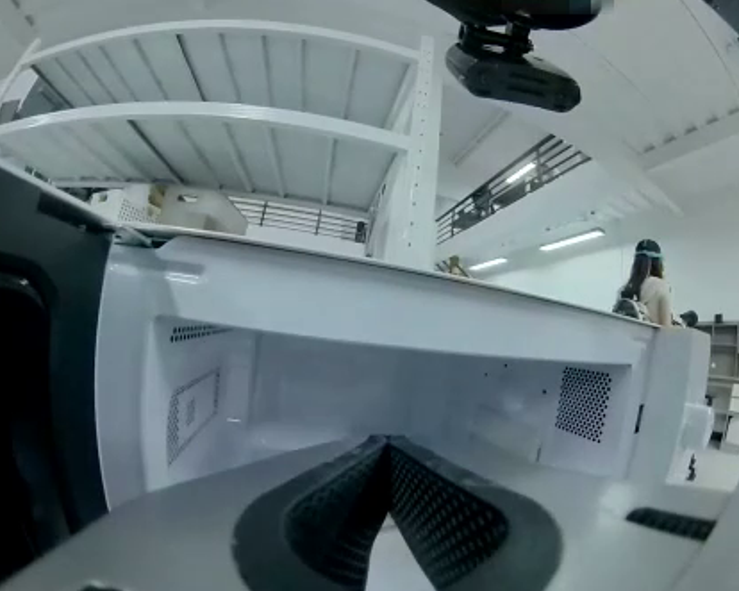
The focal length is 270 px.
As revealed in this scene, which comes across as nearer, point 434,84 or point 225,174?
point 225,174

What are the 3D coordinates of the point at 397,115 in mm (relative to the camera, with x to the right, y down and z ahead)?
(109, -762, 1019)

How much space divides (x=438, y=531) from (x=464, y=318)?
8.0 cm

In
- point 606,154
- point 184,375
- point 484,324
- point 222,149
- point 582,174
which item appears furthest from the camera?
point 582,174

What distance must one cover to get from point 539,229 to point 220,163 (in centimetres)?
456.5

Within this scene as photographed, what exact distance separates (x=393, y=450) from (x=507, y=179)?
204.41 inches

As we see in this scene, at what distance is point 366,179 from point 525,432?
0.988 metres

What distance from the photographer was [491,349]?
11.0cm

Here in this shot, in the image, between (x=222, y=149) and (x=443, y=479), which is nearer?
(x=443, y=479)

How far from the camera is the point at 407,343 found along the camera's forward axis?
0.101m

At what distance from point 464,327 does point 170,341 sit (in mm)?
124

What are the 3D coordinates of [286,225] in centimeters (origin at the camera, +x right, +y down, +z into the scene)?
(-174.5, -146.8, 549.2)

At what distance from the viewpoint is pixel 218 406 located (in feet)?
0.839

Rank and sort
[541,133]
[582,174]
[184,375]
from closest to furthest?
[184,375]
[582,174]
[541,133]

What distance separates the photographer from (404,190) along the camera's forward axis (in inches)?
28.87

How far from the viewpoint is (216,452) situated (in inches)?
9.19

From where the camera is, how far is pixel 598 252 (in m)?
3.230

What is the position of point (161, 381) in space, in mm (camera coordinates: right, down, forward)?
(-85, 34, 92)

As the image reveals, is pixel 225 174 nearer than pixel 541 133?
Yes

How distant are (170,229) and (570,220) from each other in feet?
15.432

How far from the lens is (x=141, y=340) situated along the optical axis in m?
0.082

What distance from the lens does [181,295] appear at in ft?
0.278

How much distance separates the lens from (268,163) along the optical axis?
94.8cm
